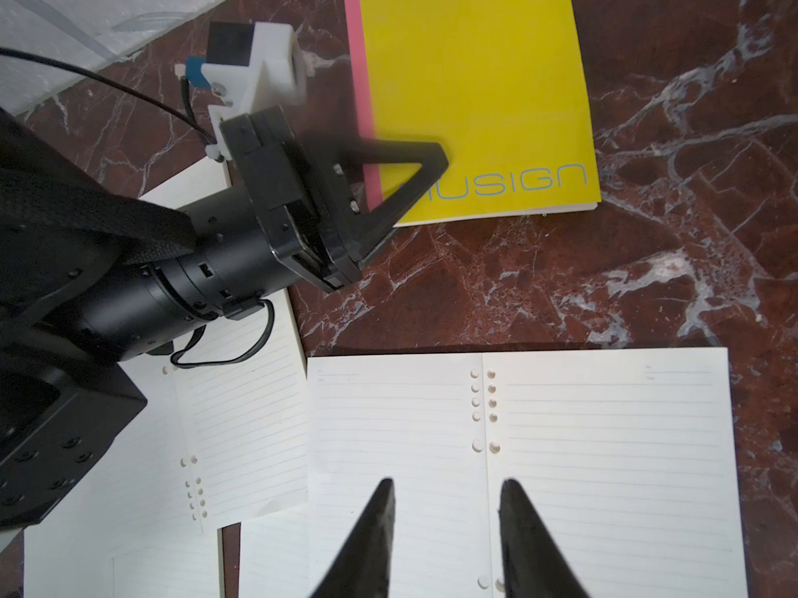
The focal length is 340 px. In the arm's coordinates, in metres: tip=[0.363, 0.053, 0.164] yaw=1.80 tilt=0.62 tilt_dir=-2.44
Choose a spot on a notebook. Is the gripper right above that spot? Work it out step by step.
Notebook: at (608, 428)
Going straight down, the gripper lands at: (515, 394)
Error right in the picture ≈ 0.060 m
Error up in the picture ≈ -0.018 m
Picture right, in the arm's axes = (cos(yaw), sin(yaw)) = (cos(1.80), sin(1.80)) = (-0.227, 0.974)
Picture up, in the arm's axes = (-sin(yaw), cos(yaw)) = (-0.974, -0.227)
Move = error right · picture right + error up · picture up = 0.060 · (-0.227, 0.974) + (-0.018) · (-0.974, -0.227) = (0.004, 0.063) m
New position = tip + move = (0.363, 0.053) + (0.004, 0.063) = (0.367, 0.116) m
Length of the move = √(0.004² + 0.063²) = 0.063 m
Lined up (within 0.02 m)? 0.063 ≥ 0.02, so no
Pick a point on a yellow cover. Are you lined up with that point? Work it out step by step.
Yellow cover: at (469, 71)
Going straight down, the gripper lands at: (515, 394)
Error right in the picture ≈ -0.021 m
Error up in the picture ≈ 0.193 m
Picture right, in the arm's axes = (cos(yaw), sin(yaw)) = (cos(1.80), sin(1.80)) = (-0.227, 0.974)
Picture up, in the arm's axes = (-sin(yaw), cos(yaw)) = (-0.974, -0.227)
Move = error right · picture right + error up · picture up = -0.021 · (-0.227, 0.974) + 0.193 · (-0.974, -0.227) = (-0.183, -0.064) m
New position = tip + move = (0.363, 0.053) + (-0.183, -0.064) = (0.180, -0.011) m
Length of the move = √((-0.183)² + (-0.064)²) = 0.194 m
Lined up (within 0.02 m)? 0.194 ≥ 0.02, so no
